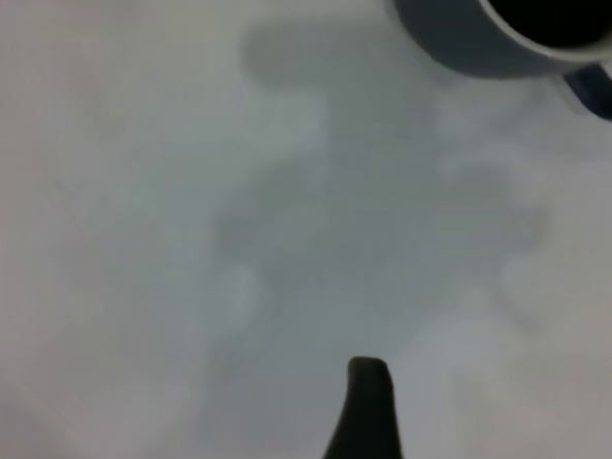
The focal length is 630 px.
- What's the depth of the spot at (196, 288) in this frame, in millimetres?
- ~305 mm
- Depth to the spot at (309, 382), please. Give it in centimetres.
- ~32.4 cm
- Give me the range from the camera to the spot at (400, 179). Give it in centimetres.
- ~30.4 cm
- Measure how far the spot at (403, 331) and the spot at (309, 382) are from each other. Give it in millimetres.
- ~55 mm
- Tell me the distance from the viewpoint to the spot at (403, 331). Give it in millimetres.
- ~323 mm
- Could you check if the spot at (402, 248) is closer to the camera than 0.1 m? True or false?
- false
